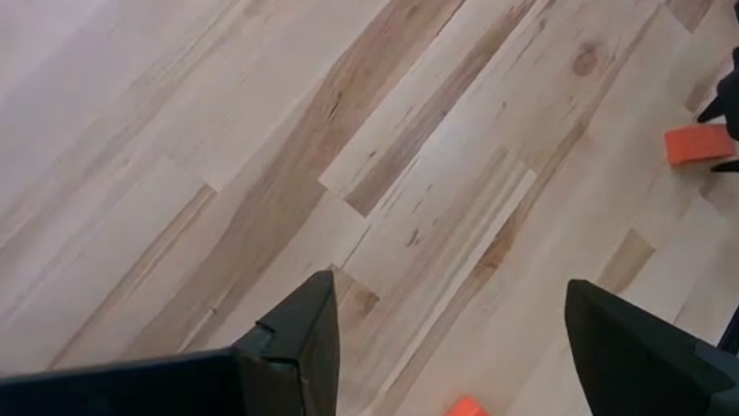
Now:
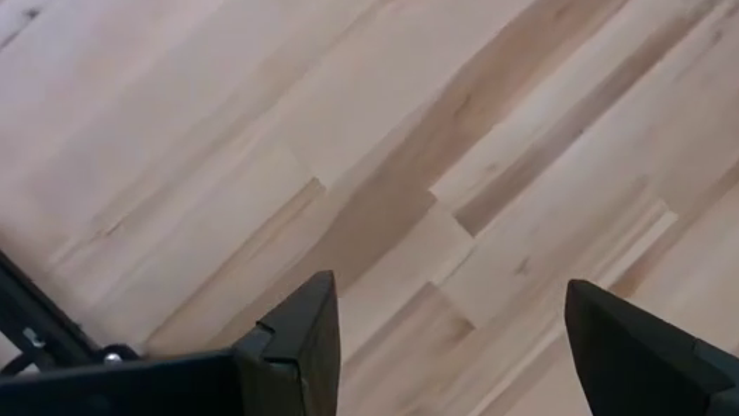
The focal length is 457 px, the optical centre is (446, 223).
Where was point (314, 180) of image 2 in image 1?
[205, 186]
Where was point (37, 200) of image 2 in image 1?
out of view
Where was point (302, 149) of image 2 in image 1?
[188, 159]
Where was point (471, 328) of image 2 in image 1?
[375, 300]
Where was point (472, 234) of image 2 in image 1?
[364, 215]
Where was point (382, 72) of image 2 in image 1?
[256, 79]
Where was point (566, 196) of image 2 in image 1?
[442, 169]
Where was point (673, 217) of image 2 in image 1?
[534, 175]
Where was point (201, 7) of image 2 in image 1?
[56, 31]
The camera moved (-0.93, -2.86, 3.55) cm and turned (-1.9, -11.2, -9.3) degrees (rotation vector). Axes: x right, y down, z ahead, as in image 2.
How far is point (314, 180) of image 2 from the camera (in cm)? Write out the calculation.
Match in image 1: (205, 186)
Lens distortion: small
Without the rotation = (205, 186) rotated by (1.9, 11.2, 9.3) degrees = (318, 145)
Disparity in y = 145 - 180 = -35 px
Pixels from centre = 145 - 223 = -78 px
Depth = (focal length * move down - pixels from centre * move ahead) / disparity = (457 * (-2.86) - (-78) * 3.55) / (-35) = (-1307.02 - (-276.9)) / (-35) = -1030.12 / (-35) = 29.4 cm
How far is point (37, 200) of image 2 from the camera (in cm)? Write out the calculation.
Match in image 1: out of view, so can't triangulate
Estimated depth ~ 27.8 cm
